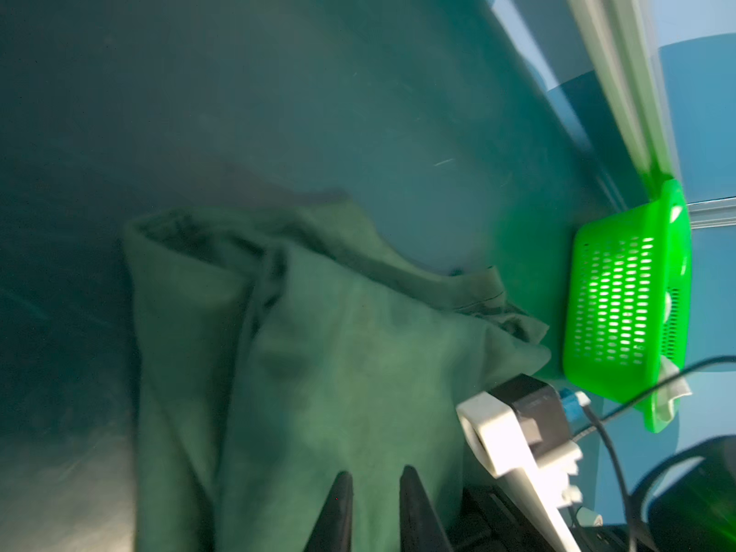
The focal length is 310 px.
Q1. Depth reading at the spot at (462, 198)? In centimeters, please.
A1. ~22.2 centimetres

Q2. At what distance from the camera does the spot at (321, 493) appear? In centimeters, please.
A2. ~13.3 centimetres

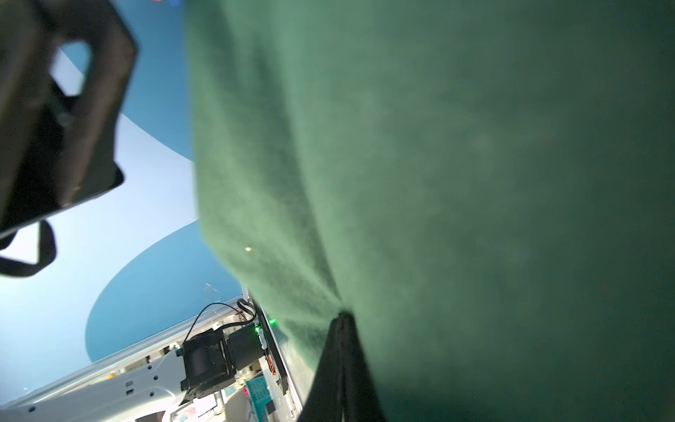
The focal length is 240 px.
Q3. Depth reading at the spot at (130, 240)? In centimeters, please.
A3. ~54.7 centimetres

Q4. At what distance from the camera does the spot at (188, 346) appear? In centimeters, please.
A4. ~40.0 centimetres

